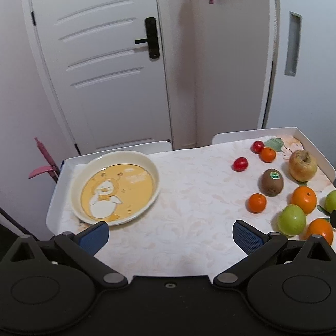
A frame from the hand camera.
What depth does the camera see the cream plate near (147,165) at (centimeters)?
42.9

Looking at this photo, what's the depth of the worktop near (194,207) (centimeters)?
36.0

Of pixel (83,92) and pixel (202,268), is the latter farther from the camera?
Nope

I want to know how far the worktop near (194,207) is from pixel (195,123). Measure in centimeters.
117.6

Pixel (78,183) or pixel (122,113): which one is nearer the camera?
pixel (78,183)

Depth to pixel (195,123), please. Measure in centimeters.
145.0

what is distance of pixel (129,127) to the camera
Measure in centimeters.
139.1

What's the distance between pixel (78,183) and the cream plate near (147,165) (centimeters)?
16.2

